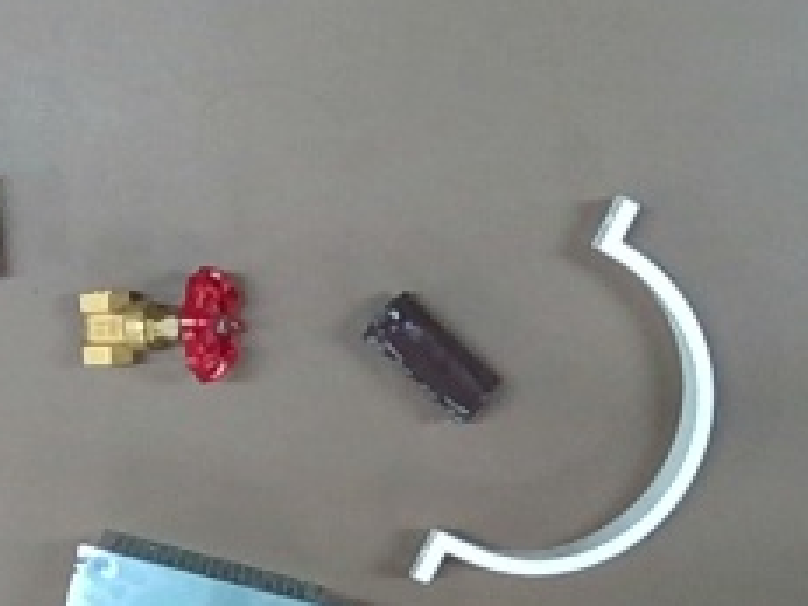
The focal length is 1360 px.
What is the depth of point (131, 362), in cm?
65.0
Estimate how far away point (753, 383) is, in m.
0.64
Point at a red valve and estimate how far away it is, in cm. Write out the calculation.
Location: (215, 299)
Edge pixels: (211, 267), (211, 380)
Apparent size = 380 − 267 = 113 px
Physical size ≈ 5.0 cm
Depth = focal length × physical size ÷ apparent size = 1360 × 5.0 ÷ 113 = 60.2 cm
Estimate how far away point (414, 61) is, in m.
0.62
